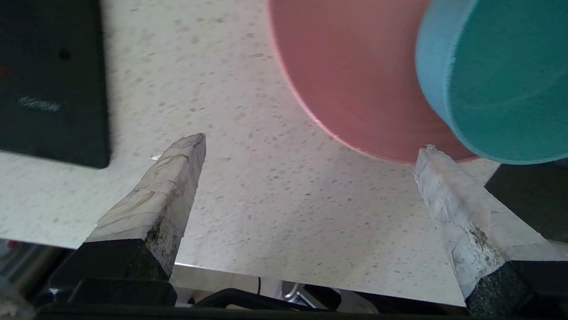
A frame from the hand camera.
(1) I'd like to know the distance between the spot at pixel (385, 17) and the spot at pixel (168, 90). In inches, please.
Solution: 5.4 inches.
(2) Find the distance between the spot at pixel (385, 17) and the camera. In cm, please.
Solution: 16.1 centimeters.
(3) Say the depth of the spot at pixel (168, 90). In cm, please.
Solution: 18.5 centimeters.
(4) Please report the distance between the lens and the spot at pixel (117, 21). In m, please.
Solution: 0.164 meters.
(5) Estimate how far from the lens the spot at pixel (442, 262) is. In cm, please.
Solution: 27.9 centimeters.
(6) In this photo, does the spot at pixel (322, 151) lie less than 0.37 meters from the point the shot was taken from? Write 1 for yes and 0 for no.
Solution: 1
